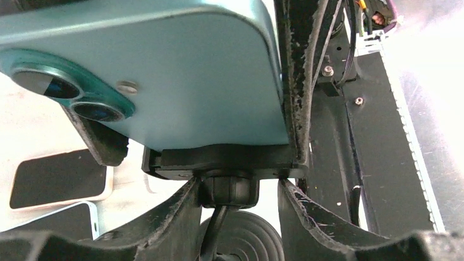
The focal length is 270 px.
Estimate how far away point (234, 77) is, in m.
0.070
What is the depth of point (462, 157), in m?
0.293
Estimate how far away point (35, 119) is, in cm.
42.6
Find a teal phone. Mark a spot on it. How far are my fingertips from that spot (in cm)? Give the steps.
Where the fingertips would meet: at (240, 183), depth ~ 14.9 cm
Teal phone: at (159, 66), depth ~ 6.5 cm
Forward = object depth - fingertip depth = 6.5 - 14.9 = -8.4 cm
Right of the fingertips ~ -1.8 cm
Down from the fingertips ~ -3.8 cm
Straight-line distance = sqrt(forward**2 + right**2 + down**2) = sqrt((-8.4)**2 + (-1.8)**2 + (-3.8)**2) = 9.4 cm
